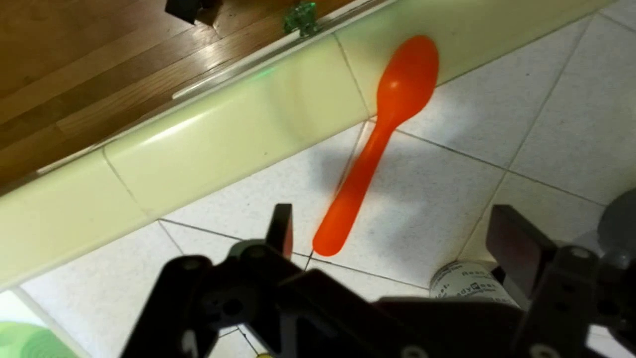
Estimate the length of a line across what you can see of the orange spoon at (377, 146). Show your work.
True size ≈ 15.5 cm
Edges: (326, 255), (429, 38)
Size in pixels = √((429 - 326)² + (255 - 38)²) = 240 px
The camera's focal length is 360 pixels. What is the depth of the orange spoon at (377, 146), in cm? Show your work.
Depth = focal length × true size / size in pixels = 360 × 15.5 / 240 = 23.2 cm
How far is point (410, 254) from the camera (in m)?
0.273
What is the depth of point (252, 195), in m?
0.243
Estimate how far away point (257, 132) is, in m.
0.221
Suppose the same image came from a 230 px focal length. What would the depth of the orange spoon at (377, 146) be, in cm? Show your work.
Depth = focal length × true size / size in pixels = 230 × 15.5 / 240 = 14.9 cm
